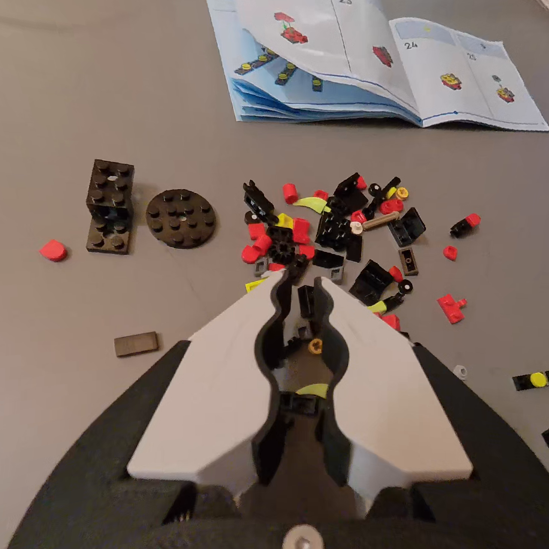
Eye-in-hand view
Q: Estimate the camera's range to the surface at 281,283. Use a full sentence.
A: The depth of the surface at 281,283 is 124 mm.
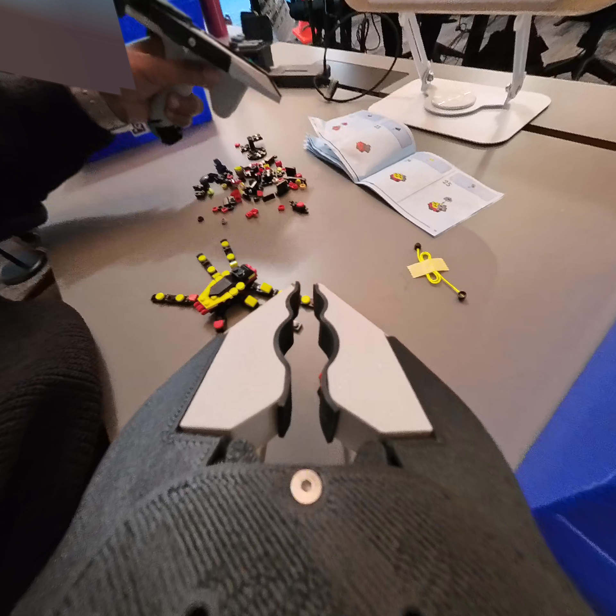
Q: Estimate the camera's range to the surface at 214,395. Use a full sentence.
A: The depth of the surface at 214,395 is 72 mm.
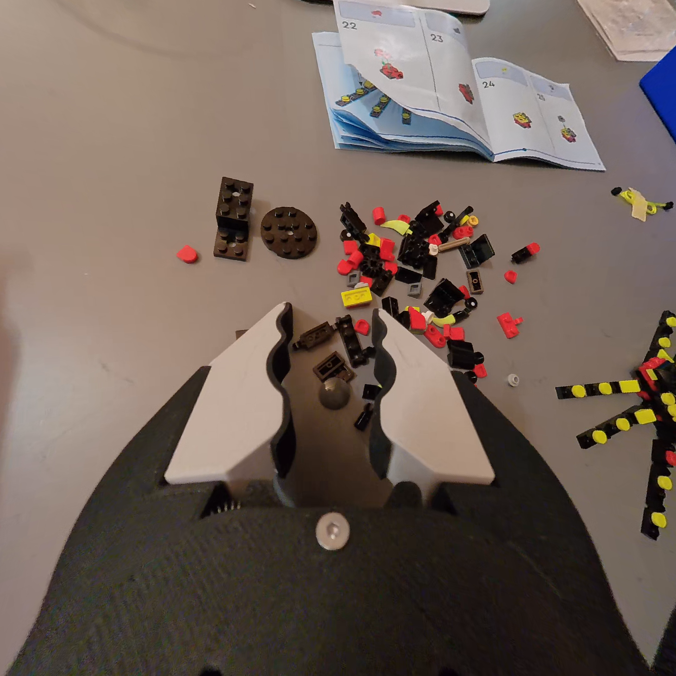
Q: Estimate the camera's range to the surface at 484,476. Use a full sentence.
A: The depth of the surface at 484,476 is 63 mm.
